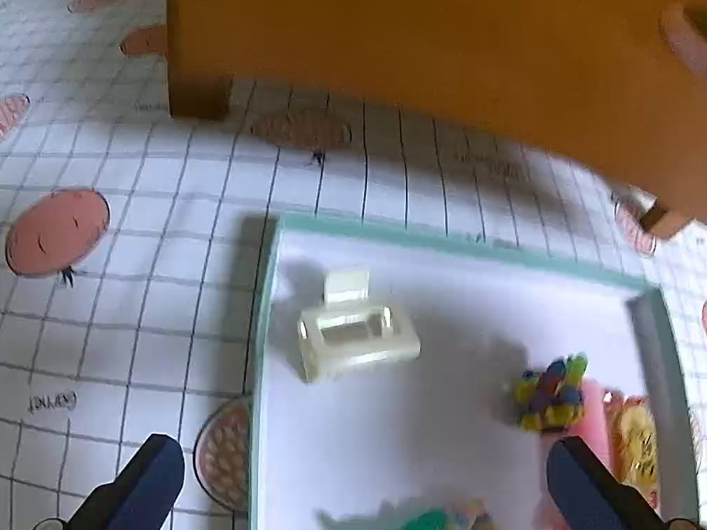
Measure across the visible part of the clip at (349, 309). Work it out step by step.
Physical size ≈ 4.6 cm
Edges: (340, 271), (363, 365)
Size in pixels = √((363 - 340)² + (365 - 271)²) = 97 px
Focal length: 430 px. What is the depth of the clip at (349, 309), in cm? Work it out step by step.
Distance = focal length × physical size / size in pixels = 430 × 4.6 / 97 = 20.4 cm
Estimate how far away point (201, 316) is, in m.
0.21
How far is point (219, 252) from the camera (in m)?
0.23
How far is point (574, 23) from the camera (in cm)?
9.2
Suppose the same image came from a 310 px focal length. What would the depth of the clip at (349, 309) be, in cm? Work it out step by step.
Distance = focal length × physical size / size in pixels = 310 × 4.6 / 97 = 14.7 cm
